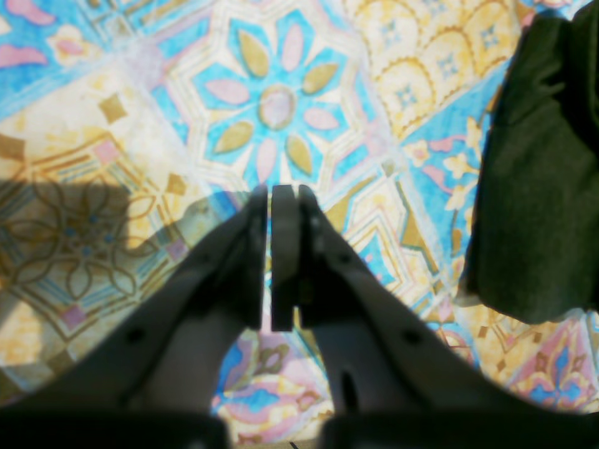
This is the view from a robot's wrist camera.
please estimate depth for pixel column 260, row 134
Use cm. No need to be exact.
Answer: 14 centimetres.
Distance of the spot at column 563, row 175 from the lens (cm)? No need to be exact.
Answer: 19 centimetres.
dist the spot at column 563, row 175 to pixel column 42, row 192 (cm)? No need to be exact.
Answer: 24 centimetres.
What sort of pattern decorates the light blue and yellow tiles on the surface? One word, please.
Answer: Floral
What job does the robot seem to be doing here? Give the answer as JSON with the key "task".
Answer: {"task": "handling or folding a dark piece of cloth"}
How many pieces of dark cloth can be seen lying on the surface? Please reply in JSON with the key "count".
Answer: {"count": 1}
